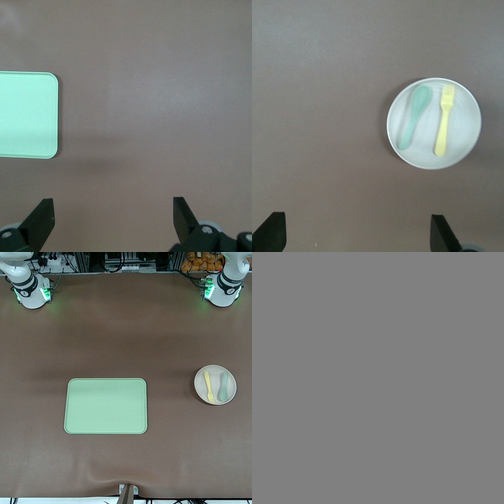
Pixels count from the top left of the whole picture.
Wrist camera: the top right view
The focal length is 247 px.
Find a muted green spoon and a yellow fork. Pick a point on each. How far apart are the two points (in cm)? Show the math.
Muted green spoon: at (412, 116), depth ≈ 54.1 cm
Yellow fork: at (444, 128), depth ≈ 54.3 cm
Offset across the image ≈ 7.5 cm
Depth offset = 54.3 − 54.1 = 0.2 cm
Total distance = √(offset across the image² + depth offset²) = √(7.5² + 0.2²) = 7.5 cm
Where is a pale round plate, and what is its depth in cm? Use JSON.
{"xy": [429, 153], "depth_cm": 56.4}
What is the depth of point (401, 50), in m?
0.511
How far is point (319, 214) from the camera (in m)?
0.620
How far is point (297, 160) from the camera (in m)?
0.581
